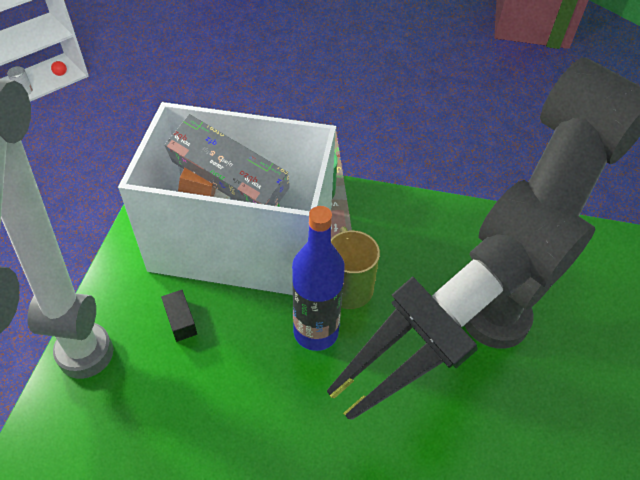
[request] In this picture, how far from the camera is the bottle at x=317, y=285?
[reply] 34.3 in
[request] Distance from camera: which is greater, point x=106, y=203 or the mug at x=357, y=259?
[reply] point x=106, y=203
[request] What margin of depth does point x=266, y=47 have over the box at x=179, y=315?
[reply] 80.6 in
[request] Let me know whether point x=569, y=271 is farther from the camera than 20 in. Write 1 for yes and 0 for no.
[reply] 1
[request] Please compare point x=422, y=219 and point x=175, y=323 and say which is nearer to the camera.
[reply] point x=175, y=323
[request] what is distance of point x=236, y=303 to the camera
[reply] 42.2 in
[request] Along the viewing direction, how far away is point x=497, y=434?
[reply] 36.9 in
